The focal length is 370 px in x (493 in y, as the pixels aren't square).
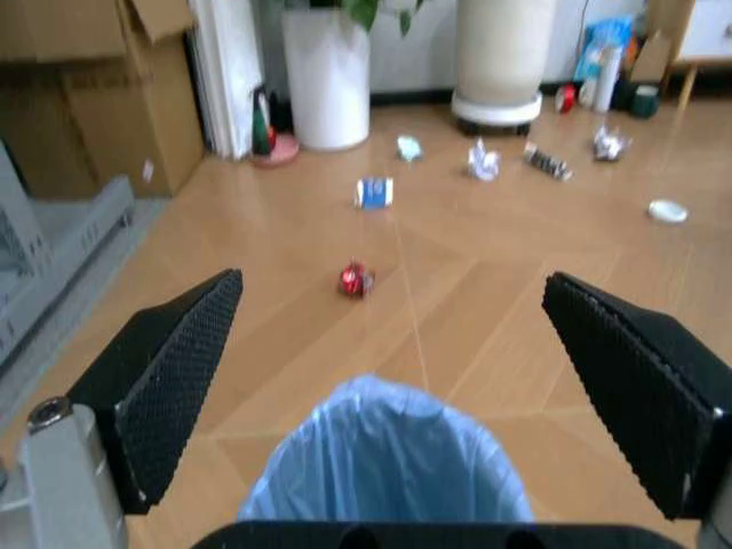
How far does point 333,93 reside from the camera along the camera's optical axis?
1489 mm

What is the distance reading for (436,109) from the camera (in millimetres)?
1931

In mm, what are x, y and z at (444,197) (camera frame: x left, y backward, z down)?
(-278, -1256, -201)

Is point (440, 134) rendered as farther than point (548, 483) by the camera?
Yes

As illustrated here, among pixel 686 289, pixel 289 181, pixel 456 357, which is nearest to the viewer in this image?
pixel 456 357

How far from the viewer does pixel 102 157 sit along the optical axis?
1.281 m

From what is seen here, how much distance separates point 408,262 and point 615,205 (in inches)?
28.43

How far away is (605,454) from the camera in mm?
609

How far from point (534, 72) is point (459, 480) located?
148.5 cm

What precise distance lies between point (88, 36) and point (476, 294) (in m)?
1.255

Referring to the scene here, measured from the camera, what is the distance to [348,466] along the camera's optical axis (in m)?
0.428

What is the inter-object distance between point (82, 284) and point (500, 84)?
1.533 meters

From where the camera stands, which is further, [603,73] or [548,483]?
[603,73]

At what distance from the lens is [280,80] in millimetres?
1913

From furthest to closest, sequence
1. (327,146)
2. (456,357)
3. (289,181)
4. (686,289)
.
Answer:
(327,146), (289,181), (686,289), (456,357)

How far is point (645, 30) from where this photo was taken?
182.5cm

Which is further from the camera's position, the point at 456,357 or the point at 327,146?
the point at 327,146

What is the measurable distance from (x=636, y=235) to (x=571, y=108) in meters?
0.964

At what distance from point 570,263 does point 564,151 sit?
672 mm

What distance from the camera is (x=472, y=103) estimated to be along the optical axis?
1.594m

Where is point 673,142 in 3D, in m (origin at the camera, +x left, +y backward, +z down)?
(-1.281, -1.512, -0.413)

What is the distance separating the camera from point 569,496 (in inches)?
22.24

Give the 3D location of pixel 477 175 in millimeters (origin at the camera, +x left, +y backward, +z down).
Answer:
(-419, -1344, -274)
